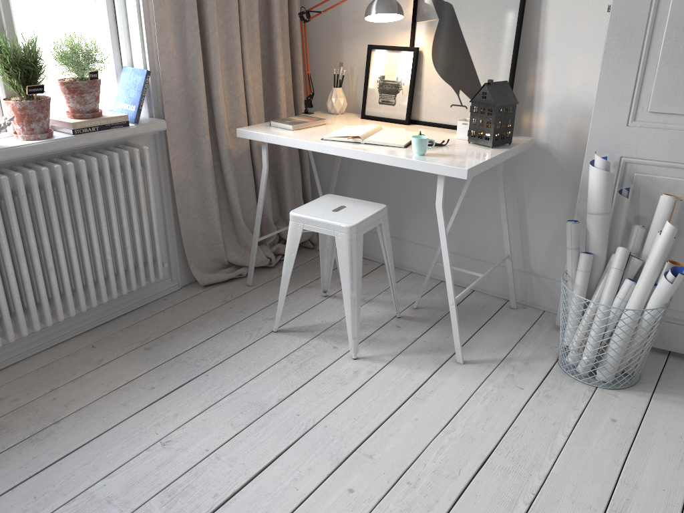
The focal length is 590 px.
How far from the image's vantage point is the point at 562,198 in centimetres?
251

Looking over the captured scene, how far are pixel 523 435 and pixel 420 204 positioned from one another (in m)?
1.33

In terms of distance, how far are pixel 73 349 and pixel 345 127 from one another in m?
1.44

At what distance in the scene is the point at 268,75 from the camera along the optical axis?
114 inches

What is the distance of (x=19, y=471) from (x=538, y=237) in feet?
7.05

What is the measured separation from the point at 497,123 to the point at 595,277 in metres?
0.71

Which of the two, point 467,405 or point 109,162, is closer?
point 467,405

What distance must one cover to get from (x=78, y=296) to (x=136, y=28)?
1.11 m

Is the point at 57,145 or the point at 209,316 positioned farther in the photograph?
the point at 209,316

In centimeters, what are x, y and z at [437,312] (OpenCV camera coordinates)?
(43, 26, 268)

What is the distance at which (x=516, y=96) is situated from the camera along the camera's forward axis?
8.18 ft

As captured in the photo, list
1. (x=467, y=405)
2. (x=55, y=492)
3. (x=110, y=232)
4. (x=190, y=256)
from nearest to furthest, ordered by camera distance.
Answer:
(x=55, y=492)
(x=467, y=405)
(x=110, y=232)
(x=190, y=256)

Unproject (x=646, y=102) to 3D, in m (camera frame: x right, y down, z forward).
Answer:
(1.08, -0.54, 2.10)

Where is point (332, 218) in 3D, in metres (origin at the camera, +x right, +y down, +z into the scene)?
(-0.04, -0.14, 2.26)

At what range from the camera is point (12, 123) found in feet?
7.07

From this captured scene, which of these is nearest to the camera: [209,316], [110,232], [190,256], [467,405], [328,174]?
[467,405]

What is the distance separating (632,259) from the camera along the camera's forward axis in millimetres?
2154

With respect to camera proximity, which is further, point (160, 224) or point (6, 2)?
point (160, 224)

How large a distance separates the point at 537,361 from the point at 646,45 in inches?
47.5

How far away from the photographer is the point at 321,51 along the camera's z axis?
9.85ft

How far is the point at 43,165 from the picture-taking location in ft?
7.10

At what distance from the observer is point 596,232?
2.19m

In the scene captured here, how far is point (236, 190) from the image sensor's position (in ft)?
9.11
